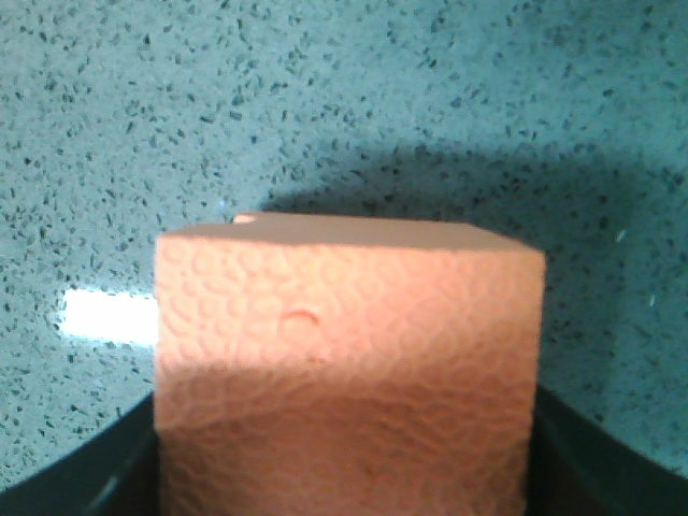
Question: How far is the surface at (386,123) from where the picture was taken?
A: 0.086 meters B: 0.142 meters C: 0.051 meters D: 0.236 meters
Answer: B

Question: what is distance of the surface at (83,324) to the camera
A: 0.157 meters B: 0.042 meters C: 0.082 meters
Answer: A

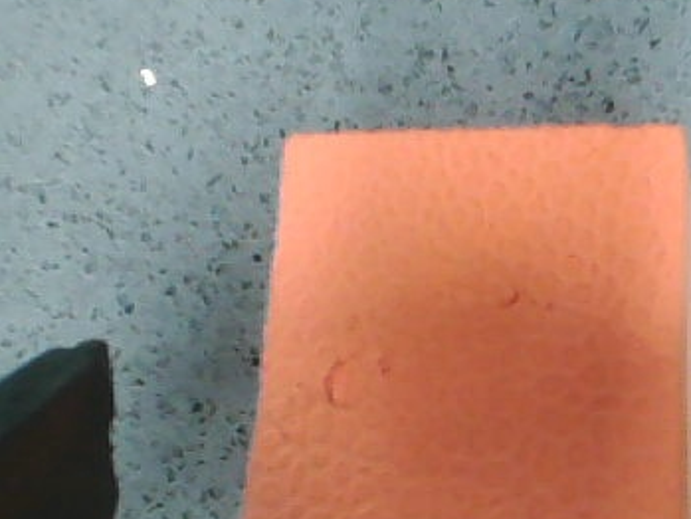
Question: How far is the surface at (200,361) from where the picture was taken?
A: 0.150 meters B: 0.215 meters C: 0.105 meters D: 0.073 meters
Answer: B

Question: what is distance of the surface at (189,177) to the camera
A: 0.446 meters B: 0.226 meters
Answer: B

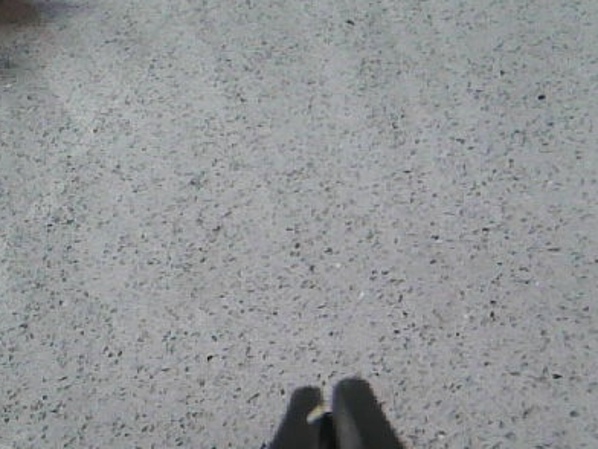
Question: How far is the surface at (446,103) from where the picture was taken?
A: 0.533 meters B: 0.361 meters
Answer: B

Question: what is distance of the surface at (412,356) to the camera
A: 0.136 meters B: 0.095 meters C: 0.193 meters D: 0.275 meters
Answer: D

